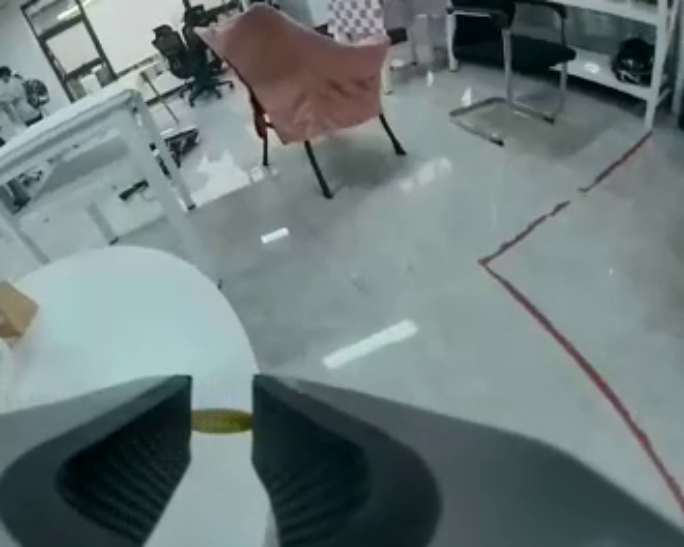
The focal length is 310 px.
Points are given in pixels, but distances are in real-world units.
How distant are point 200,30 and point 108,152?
738 mm

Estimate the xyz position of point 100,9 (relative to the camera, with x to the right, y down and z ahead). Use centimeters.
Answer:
(-321.0, -395.9, 258.7)

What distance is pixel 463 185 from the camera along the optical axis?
1365 mm

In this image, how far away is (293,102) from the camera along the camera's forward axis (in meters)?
1.132

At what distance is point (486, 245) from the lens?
1.132m

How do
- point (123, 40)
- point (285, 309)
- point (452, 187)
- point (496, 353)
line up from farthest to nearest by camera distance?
point (123, 40), point (452, 187), point (285, 309), point (496, 353)

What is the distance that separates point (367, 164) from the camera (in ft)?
5.146

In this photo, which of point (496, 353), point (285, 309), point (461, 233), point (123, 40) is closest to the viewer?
point (496, 353)

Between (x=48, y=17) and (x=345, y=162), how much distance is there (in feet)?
17.008

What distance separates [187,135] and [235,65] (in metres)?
1.466

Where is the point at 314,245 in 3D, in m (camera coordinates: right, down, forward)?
(-0.105, -0.108, 1.232)

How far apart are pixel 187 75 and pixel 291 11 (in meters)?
2.274

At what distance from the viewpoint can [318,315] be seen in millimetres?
1017

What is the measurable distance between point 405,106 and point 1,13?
5.760 metres

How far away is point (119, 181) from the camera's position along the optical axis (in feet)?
2.269

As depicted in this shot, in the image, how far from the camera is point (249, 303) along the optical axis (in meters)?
1.067

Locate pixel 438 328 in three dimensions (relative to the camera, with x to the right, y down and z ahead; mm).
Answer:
(278, 157, 950)

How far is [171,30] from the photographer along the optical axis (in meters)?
2.708

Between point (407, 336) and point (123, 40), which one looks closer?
point (407, 336)

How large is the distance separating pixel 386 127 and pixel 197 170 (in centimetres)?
124.1

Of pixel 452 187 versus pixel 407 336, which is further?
pixel 452 187

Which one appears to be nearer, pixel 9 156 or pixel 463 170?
pixel 9 156

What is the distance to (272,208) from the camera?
143.3cm
